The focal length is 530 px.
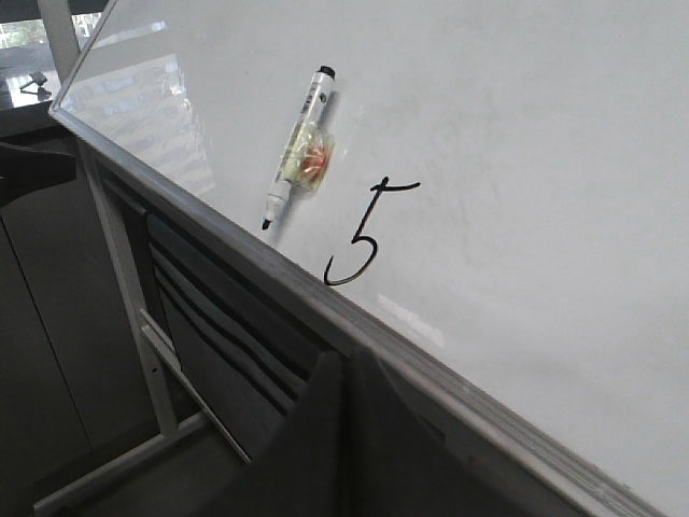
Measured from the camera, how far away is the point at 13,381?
3.287 feet

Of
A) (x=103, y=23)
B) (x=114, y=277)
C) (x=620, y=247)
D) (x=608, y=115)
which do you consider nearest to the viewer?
(x=620, y=247)

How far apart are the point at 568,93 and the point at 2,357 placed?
3.451 feet

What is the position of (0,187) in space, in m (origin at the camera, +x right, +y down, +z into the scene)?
(-0.266, -0.045, 0.406)

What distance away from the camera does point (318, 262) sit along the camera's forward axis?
0.37m

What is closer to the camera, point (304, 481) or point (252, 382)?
point (304, 481)

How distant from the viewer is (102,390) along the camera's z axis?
3.677 ft

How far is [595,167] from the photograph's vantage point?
273 mm

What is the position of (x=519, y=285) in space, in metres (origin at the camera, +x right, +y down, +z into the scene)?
(0.090, 0.020, 0.277)

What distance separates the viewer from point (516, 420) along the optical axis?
0.26m

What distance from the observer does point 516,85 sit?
0.32 metres

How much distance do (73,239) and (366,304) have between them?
2.626 ft

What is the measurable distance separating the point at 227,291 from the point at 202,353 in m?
0.19

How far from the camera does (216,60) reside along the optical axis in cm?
54.1

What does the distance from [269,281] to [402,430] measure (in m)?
0.32

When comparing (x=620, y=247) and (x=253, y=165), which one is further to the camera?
(x=253, y=165)

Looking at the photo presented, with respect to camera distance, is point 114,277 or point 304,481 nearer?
point 304,481

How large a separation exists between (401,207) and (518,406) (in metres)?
0.14

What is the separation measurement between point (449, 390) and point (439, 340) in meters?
0.03

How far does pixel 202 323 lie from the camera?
67.0cm

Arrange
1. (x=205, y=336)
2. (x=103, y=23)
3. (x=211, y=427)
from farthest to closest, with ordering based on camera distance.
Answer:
(x=211, y=427) > (x=103, y=23) > (x=205, y=336)

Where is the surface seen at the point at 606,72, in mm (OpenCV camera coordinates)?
(138, -94, 285)

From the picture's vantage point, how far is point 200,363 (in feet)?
2.50
